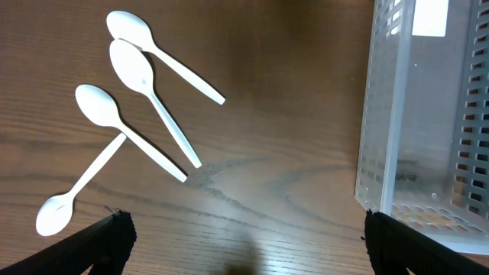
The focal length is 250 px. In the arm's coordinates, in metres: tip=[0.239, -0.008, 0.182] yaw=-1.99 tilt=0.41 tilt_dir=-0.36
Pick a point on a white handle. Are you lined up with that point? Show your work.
White handle: at (147, 147)
Where the gripper would land: (249, 160)
Error right in the image ≈ -0.120 m
Error up in the image ≈ 0.012 m
Image right, in the arm's axes = (cos(yaw), sin(yaw)) = (cos(-1.99), sin(-1.99)) = (-0.407, -0.913)
Image up, in the arm's axes = (-sin(yaw), cos(yaw)) = (0.913, -0.407)
Move = error right * image right + error up * image up = -0.120 * (-0.407, -0.913) + 0.012 * (0.913, -0.407) = (0.060, 0.105) m
Target = tip + move = (0.239, -0.008) + (0.060, 0.105) = (0.299, 0.097) m
Length of the move = sqrt(0.060^2 + 0.105^2) = 0.121 m
Lined up (within 0.02 m)? 0.121 >= 0.02, so no
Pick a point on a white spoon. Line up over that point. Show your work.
White spoon: at (97, 104)
Where the gripper would land: (249, 160)
Error right in the image ≈ -0.179 m
Error up in the image ≈ 0.063 m
Image right, in the arm's axes = (cos(yaw), sin(yaw)) = (cos(-1.99), sin(-1.99)) = (-0.407, -0.913)
Image up, in the arm's axes = (-sin(yaw), cos(yaw)) = (0.913, -0.407)
Move = error right * image right + error up * image up = -0.179 * (-0.407, -0.913) + 0.063 * (0.913, -0.407) = (0.130, 0.138) m
Target = tip + move = (0.239, -0.008) + (0.130, 0.138) = (0.369, 0.130) m
Length of the move = sqrt(0.130^2 + 0.138^2) = 0.190 m
Lined up already (within 0.02 m)? 0.190 >= 0.02, so no
